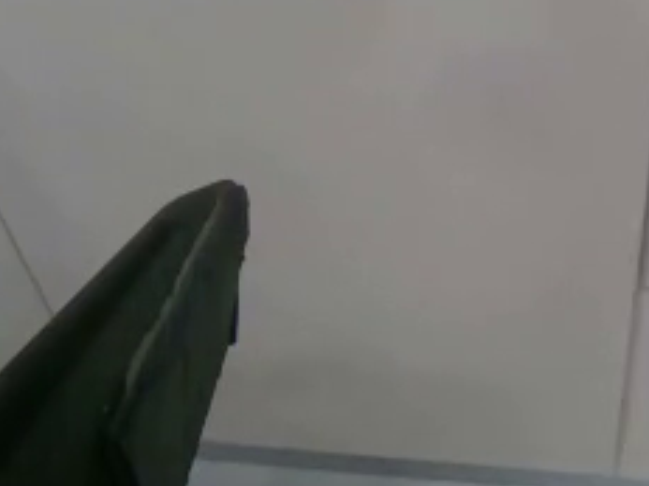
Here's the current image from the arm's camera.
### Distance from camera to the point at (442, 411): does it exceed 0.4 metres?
Yep.

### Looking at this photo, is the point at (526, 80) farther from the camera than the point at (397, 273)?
Nope.

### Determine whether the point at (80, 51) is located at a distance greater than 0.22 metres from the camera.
Yep.

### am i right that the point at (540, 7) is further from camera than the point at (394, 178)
Nope.

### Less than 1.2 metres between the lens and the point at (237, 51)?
Yep.

